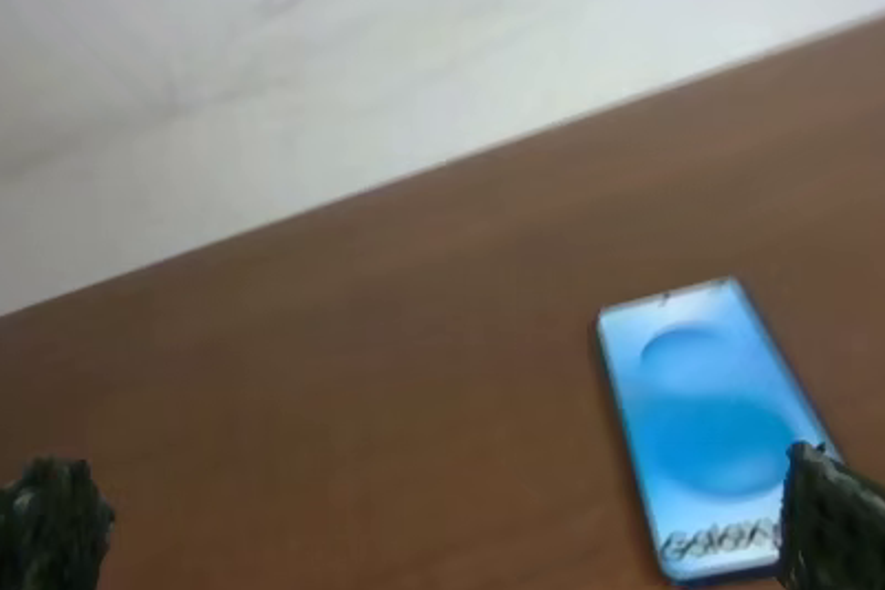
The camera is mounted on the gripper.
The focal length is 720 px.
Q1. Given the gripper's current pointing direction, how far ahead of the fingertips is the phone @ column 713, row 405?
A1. about 0.175 m

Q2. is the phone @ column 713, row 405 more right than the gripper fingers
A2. yep

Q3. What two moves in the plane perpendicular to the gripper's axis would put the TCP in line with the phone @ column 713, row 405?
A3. right: 0.115 m, then down: 0.126 m

